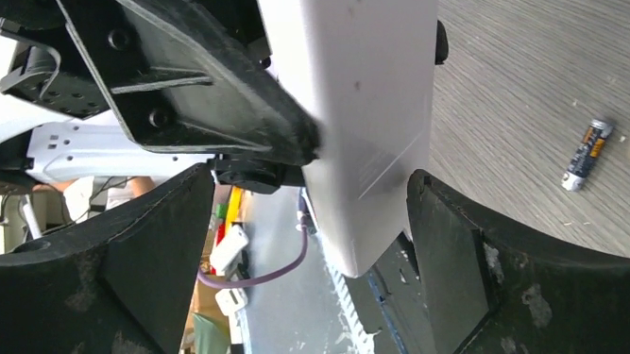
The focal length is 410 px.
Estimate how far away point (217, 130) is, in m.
0.133
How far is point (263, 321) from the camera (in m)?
0.696
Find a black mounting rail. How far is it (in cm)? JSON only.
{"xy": [195, 101], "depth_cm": 13.4}
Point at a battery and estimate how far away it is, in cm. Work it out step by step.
Pixel: (588, 151)
Endpoints: (568, 189), (604, 121)
Apparent size = sqrt((604 - 568)**2 + (189 - 121)**2) = 77 px
Physical size ~ 4.2 cm
Distance from the camera = focal length * physical size / apparent size = 410 * 4.2 / 77 = 22.4 cm
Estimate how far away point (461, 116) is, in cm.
32.7
